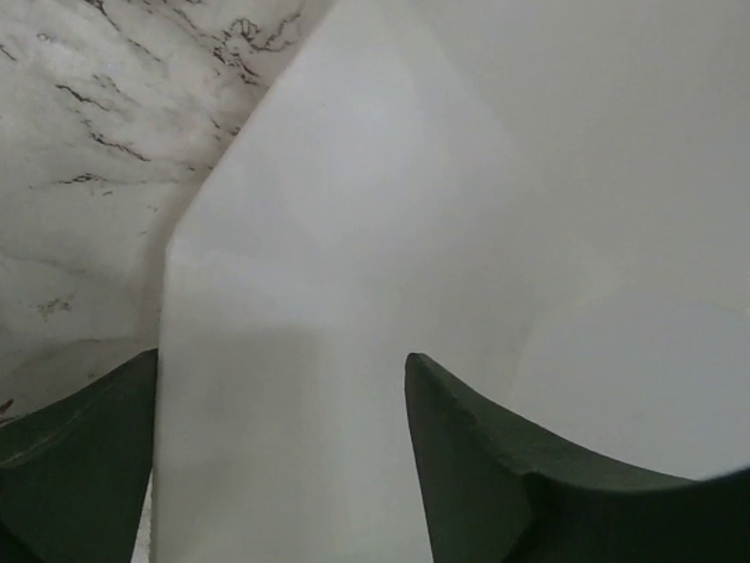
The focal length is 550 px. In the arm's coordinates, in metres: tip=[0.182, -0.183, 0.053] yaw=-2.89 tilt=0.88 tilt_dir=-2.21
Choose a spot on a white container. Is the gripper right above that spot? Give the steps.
White container: pixel (491, 175)
Spot straight below the gripper: (202, 322)
Gap right in the image ≈ 0.122 m
Gap up in the image ≈ 0.037 m
Image right, in the arm's axes = (cos(yaw), sin(yaw)) = (cos(-2.89), sin(-2.89)) = (-0.969, -0.249)
Image up, in the arm's axes = (-sin(yaw), cos(yaw)) = (0.249, -0.969)
Move = gap right · image right + gap up · image up = 0.122 · (-0.969, -0.249) + 0.037 · (0.249, -0.969) = (-0.109, -0.066) m
Goal = tip + move = (0.182, -0.183) + (-0.109, -0.066) = (0.073, -0.249) m
Length of the move = √((-0.109)² + (-0.066)²) = 0.127 m
Lined up (within 0.02 m)? 0.127 ≥ 0.02, so no
